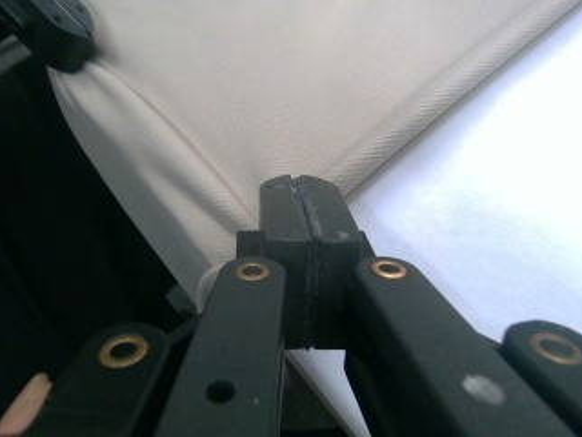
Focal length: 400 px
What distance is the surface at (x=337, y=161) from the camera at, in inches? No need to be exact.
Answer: About 5 inches
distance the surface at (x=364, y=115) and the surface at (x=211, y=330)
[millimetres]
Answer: About 110 millimetres
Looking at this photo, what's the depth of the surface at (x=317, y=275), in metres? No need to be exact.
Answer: About 0.08 metres
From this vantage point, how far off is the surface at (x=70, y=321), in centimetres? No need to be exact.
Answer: About 25 centimetres
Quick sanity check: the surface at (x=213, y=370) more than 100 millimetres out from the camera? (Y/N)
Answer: N
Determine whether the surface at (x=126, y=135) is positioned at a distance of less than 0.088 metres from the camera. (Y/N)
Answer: N
